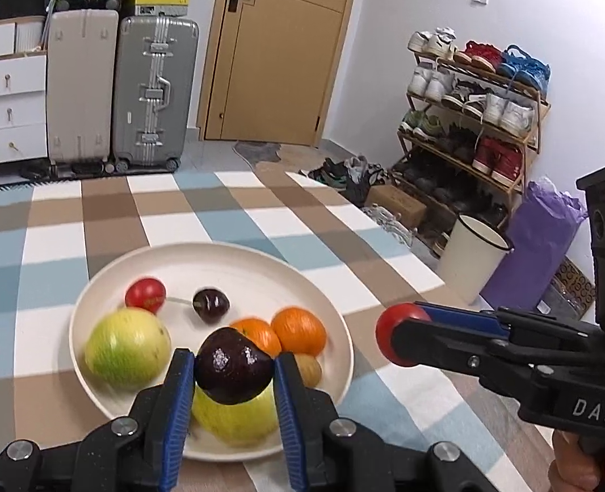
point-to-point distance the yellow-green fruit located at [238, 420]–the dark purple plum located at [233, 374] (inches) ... 3.2
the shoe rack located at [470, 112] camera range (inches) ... 54.5
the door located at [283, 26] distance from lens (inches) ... 86.1
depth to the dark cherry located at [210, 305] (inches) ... 10.5
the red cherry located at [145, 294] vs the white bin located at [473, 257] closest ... red cherry
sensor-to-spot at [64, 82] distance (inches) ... 47.1
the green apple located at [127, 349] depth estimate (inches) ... 7.0
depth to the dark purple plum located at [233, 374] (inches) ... 4.3
